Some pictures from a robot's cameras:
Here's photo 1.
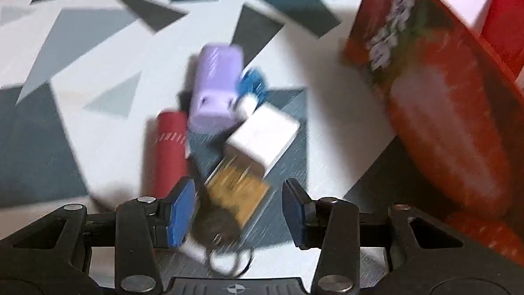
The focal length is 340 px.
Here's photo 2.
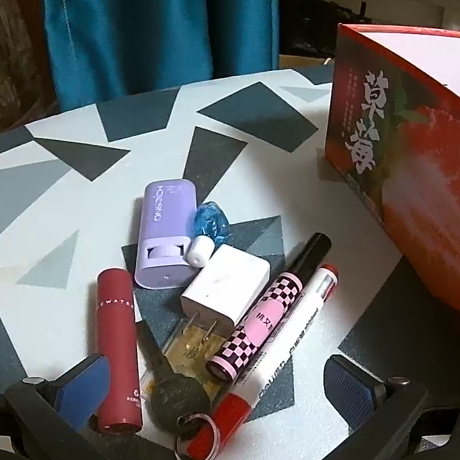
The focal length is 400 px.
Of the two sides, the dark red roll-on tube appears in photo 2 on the left.
